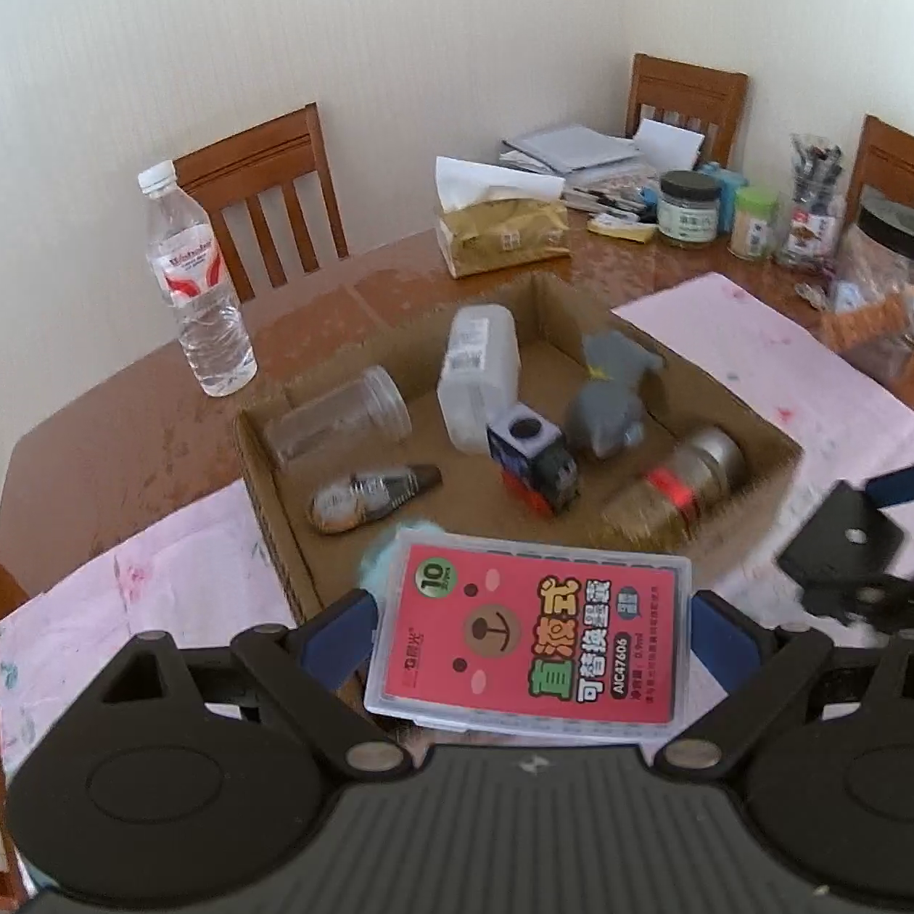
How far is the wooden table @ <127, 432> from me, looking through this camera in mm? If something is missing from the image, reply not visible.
418
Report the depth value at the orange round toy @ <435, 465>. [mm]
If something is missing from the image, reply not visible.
not visible
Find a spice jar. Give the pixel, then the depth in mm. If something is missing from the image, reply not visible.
<677, 482>, 268 millimetres
